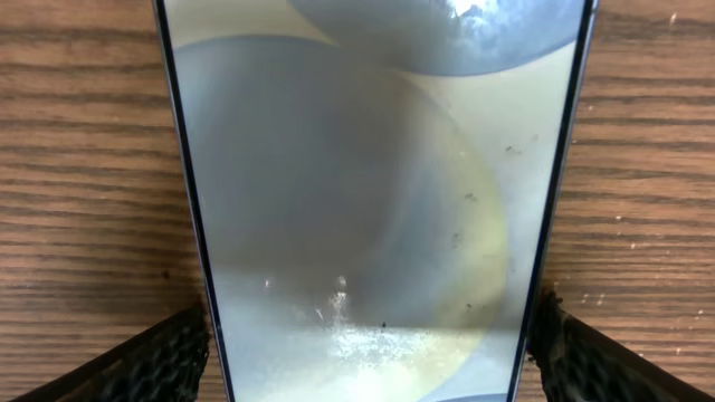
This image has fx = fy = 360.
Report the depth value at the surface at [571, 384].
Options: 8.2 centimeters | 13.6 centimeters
8.2 centimeters
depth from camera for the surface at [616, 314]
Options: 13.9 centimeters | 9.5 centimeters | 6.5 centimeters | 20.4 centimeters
9.5 centimeters
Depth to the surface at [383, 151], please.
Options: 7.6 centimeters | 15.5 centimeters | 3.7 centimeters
7.6 centimeters
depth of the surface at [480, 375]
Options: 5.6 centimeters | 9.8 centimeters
9.8 centimeters
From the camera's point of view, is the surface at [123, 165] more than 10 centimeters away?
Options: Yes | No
No
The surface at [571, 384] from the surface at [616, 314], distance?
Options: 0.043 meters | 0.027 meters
0.027 meters
